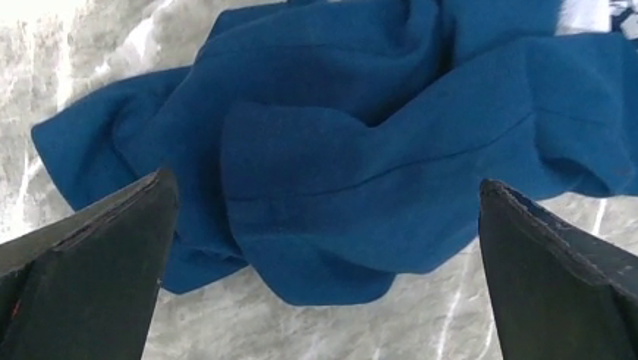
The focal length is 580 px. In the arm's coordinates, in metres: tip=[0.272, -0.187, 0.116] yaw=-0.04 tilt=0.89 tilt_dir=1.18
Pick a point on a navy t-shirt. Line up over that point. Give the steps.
Navy t-shirt: pixel (590, 22)
Spot straight below the gripper: (272, 164)
Gap right in the image: about 0.163 m
Gap up in the image: about 0.059 m
Image right, in the arm's axes = (cos(yaw), sin(yaw)) = (cos(-0.04), sin(-0.04)) = (0.999, -0.040)
Image up, in the arm's axes = (-sin(yaw), cos(yaw)) = (0.040, 0.999)
Move = gap right * image right + gap up * image up = 0.163 * (0.999, -0.040) + 0.059 * (0.040, 0.999) = (0.165, 0.052) m
Goal = tip + move = (0.272, -0.187) + (0.165, 0.052) = (0.437, -0.135) m
Distance to move = sqrt(0.165^2 + 0.052^2) = 0.173 m
Lined up already (within 0.02 m)? 0.173 >= 0.02, so no
